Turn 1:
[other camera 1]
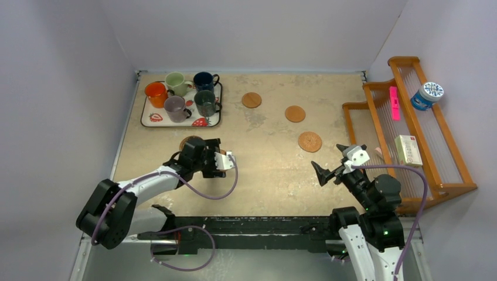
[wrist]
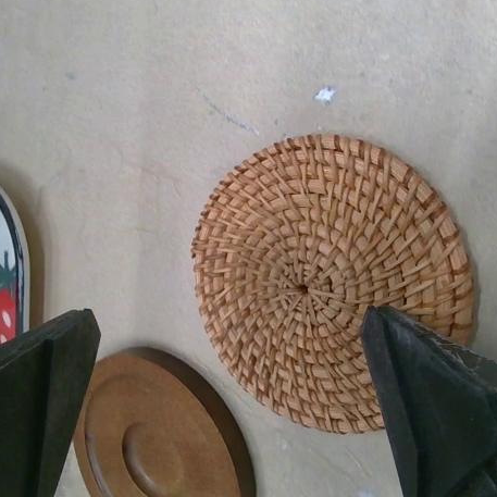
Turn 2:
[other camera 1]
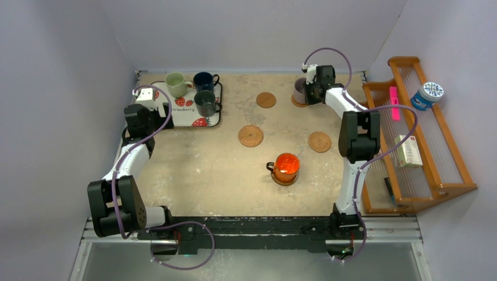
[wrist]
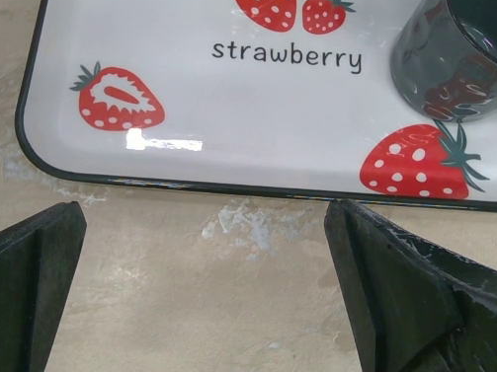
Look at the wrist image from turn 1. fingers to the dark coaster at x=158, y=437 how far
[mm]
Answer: That's about 107 mm.
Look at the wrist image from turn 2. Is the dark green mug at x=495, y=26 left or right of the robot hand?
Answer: Looks like right.
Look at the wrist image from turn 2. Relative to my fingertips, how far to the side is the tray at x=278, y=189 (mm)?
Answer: For the tray at x=278, y=189: 39 mm to the right.
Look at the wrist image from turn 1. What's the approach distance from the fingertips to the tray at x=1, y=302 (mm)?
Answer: 82 mm or so.
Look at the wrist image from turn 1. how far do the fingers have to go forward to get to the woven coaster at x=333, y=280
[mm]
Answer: About 18 mm.
